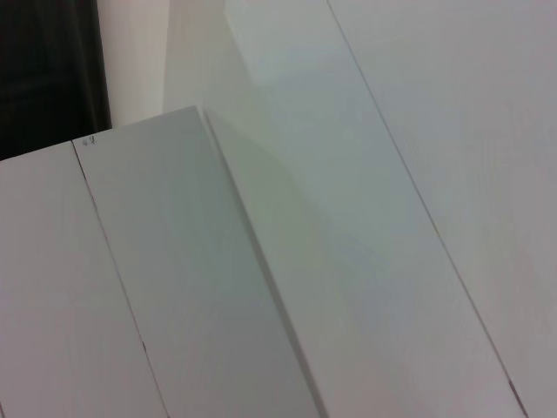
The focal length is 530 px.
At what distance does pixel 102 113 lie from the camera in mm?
3571

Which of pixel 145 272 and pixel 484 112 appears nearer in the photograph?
pixel 484 112

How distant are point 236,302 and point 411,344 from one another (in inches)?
27.32

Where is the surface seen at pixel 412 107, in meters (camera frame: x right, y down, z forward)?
(0.149, -0.120, 0.615)

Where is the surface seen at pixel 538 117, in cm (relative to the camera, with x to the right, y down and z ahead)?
(22.0, -8.1, 46.1)

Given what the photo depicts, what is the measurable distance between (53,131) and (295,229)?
3.47 metres

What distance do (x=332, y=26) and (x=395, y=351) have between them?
0.51 metres

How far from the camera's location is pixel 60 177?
144.7 cm

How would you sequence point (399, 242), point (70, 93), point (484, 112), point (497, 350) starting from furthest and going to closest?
point (70, 93) → point (399, 242) → point (497, 350) → point (484, 112)

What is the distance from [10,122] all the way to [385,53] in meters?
3.87

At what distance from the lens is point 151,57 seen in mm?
1927

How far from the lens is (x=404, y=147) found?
0.65 metres

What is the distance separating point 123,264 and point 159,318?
0.17 metres

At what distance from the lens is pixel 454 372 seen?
71.1cm

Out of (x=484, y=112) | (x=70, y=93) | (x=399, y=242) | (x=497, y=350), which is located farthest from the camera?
(x=70, y=93)

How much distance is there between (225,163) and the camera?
1.48 meters

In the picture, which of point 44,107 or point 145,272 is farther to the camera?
point 44,107

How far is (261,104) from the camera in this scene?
1.06m

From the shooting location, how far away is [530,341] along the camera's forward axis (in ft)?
1.83

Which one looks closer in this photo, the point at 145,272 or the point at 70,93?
the point at 145,272

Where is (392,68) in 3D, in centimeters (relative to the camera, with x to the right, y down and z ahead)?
(12.8, -16.9, 62.9)

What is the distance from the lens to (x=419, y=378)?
0.81 metres

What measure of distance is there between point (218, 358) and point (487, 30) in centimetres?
111.0
